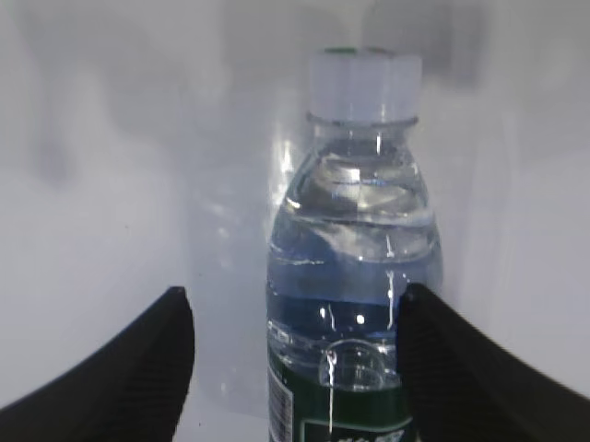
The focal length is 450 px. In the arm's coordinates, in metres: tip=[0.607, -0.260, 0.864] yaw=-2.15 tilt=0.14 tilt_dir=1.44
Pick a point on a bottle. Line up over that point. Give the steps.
Bottle: at (355, 267)
Spot straight below the gripper: (309, 192)
Offset right in the image ≈ 0.018 m
Offset up in the image ≈ -0.005 m
Image right, in the arm's axes = (cos(yaw), sin(yaw)) = (cos(-2.15), sin(-2.15)) = (-0.547, -0.837)
Image up, in the arm's axes = (-sin(yaw), cos(yaw)) = (0.837, -0.547)
Move = offset right × image right + offset up × image up = 0.018 × (-0.547, -0.837) + (-0.005) × (0.837, -0.547) = (-0.014, -0.012) m
Target = tip + move = (0.607, -0.260) + (-0.014, -0.012) = (0.593, -0.272) m
Length of the move = √((-0.014)² + (-0.012)²) = 0.018 m
Lined up to begin with (within 0.02 m)? 0.018 < 0.02, so yes
